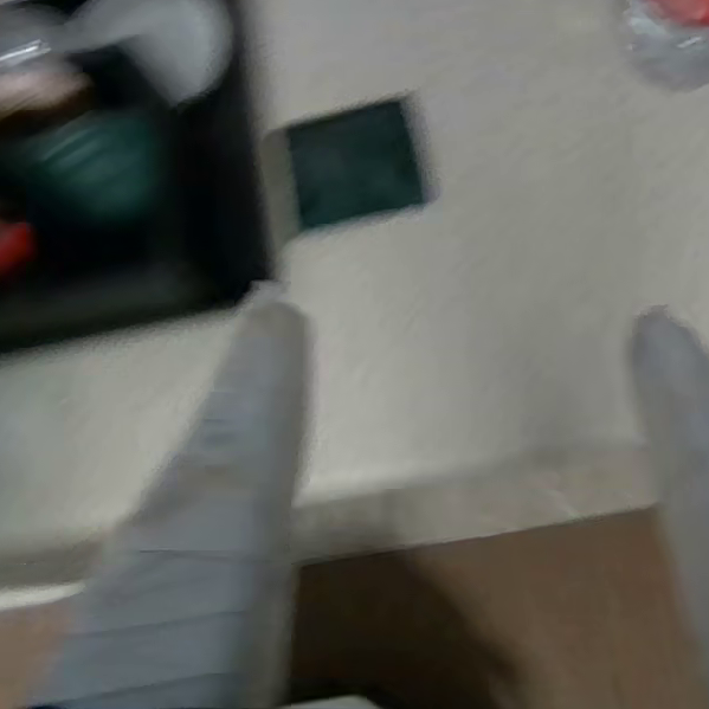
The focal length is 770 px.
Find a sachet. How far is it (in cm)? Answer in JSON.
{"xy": [355, 163], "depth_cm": 44.1}
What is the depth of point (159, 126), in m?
0.399
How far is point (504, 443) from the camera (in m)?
0.395
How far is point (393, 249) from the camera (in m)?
0.426
